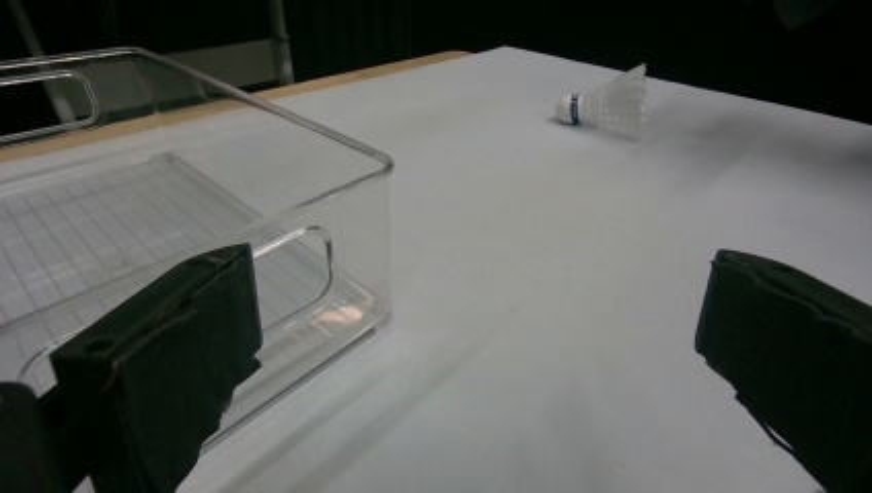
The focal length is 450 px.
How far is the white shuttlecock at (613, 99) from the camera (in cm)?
39.8
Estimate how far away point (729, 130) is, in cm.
43.2
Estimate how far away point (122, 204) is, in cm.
28.2
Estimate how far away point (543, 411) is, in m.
0.173
